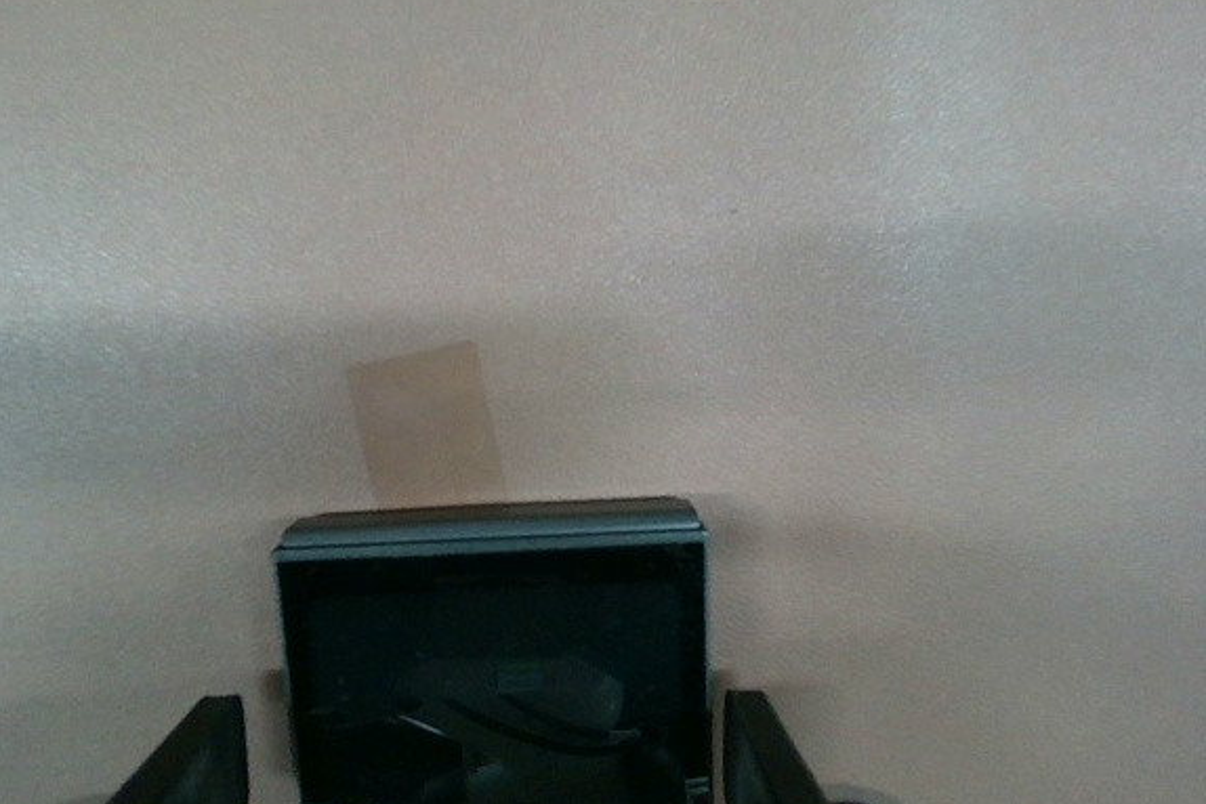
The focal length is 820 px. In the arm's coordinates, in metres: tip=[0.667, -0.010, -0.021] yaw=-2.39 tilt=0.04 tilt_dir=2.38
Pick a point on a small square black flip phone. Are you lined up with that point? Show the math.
Small square black flip phone: at (492, 697)
Where the gripper would land: (489, 709)
Offset right in the picture: about 0.003 m
Offset up in the picture: about 0.016 m
Picture right, in the arm's axes = (cos(yaw), sin(yaw)) = (cos(-2.39), sin(-2.39)) = (-0.731, -0.683)
Picture up, in the arm's axes = (-sin(yaw), cos(yaw)) = (0.683, -0.731)
Move = offset right * picture right + offset up * picture up = 0.003 * (-0.731, -0.683) + 0.016 * (0.683, -0.731) = (0.009, -0.014) m
Goal = tip + move = (0.667, -0.010) + (0.009, -0.014) = (0.676, -0.024) m
Length of the move = sqrt(0.009^2 + (-0.014)^2) = 0.017 m
Lined up (within 0.02 m)? 0.017 < 0.02, so yes
